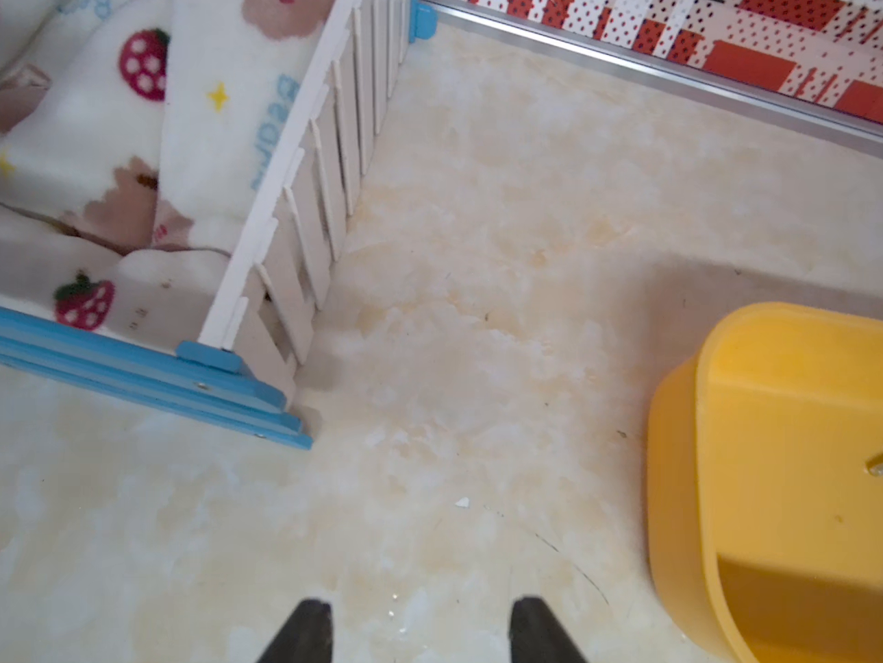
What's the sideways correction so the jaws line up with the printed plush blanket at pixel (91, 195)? From here, 6.5 in left.
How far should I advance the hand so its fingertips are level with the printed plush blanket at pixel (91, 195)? 7.2 in ahead.
